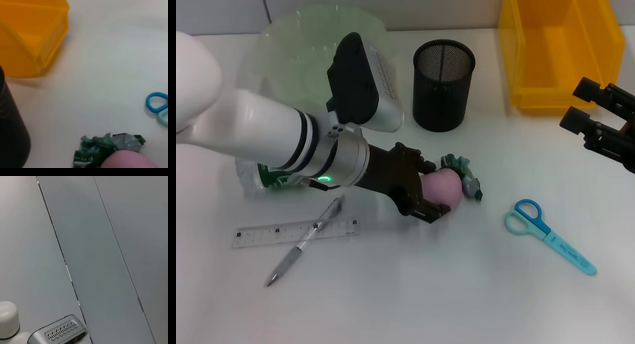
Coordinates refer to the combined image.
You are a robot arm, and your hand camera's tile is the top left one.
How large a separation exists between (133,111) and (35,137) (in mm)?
124

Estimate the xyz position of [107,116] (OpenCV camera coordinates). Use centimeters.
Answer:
(2.9, 4.1, 26.8)

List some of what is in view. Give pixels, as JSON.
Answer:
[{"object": "peach", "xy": [129, 160]}]

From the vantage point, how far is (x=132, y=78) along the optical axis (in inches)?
12.41

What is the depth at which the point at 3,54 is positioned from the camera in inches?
11.23

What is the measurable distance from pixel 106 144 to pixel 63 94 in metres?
0.104

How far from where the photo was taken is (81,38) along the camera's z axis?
398mm

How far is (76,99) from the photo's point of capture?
291 mm

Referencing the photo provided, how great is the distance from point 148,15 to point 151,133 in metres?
0.288

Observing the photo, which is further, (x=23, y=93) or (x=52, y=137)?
(x=23, y=93)

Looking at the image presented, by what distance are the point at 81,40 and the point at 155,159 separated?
243 mm

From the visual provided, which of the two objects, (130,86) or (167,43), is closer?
(130,86)

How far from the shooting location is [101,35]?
40.1cm

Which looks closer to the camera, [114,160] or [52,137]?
[114,160]

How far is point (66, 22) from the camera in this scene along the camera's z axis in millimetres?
358

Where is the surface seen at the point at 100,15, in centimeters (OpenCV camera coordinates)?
(3.4, -14.7, 45.6)

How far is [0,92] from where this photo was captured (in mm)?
167

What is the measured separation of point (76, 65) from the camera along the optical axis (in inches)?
13.49
